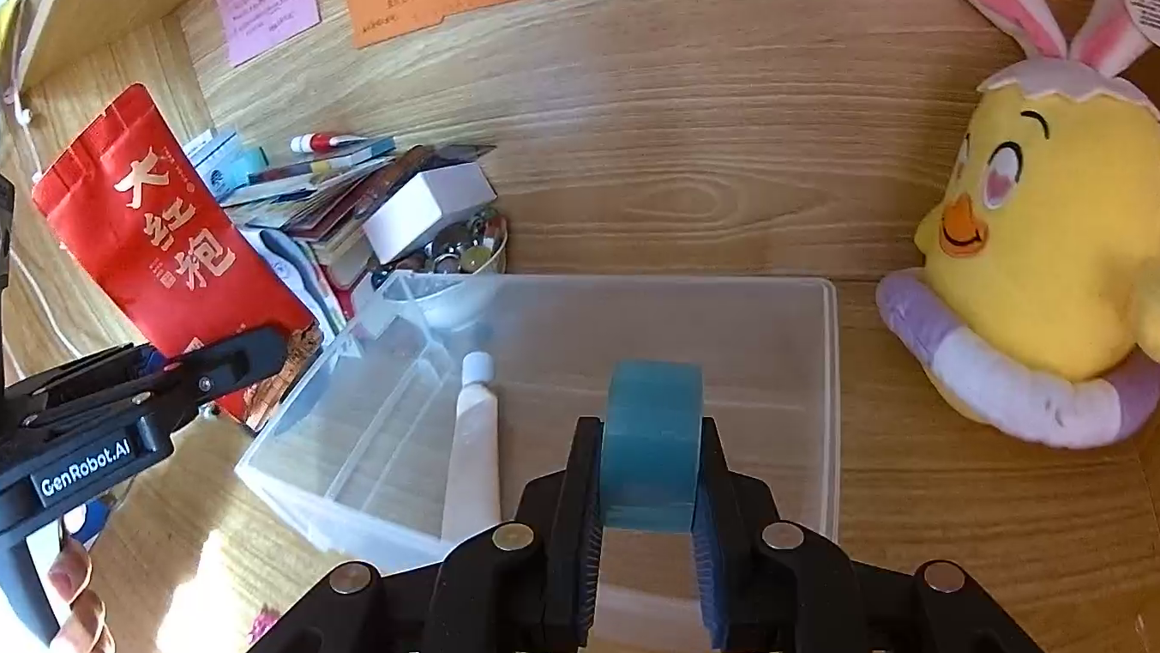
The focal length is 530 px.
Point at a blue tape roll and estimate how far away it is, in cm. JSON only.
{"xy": [651, 438], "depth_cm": 9.9}
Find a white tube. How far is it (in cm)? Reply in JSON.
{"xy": [475, 485], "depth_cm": 24.7}
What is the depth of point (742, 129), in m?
0.31
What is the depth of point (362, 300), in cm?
36.0
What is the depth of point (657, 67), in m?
0.30
